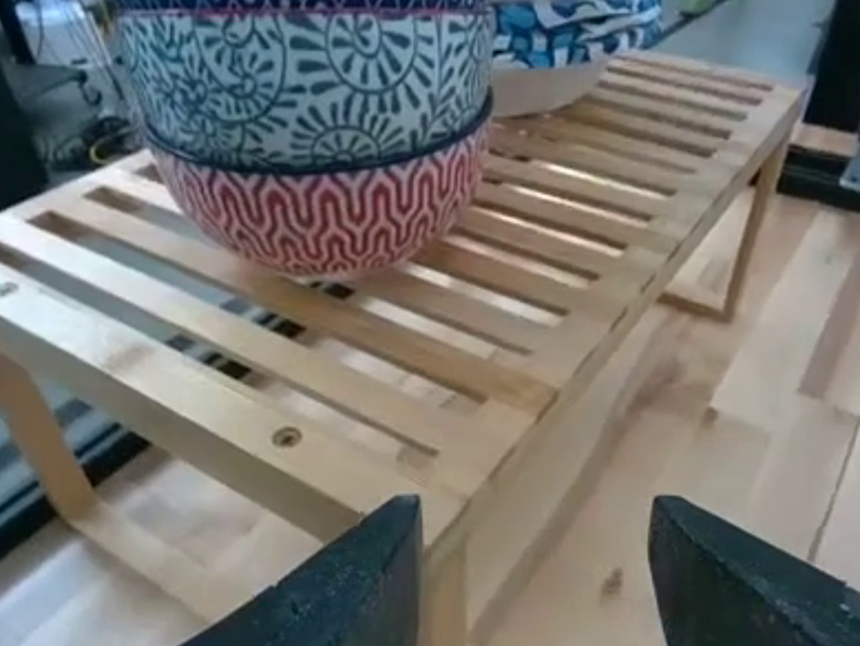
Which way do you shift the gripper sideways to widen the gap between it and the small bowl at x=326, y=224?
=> right
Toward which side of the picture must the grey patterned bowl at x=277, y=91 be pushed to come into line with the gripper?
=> right
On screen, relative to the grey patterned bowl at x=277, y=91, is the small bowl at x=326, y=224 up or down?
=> down
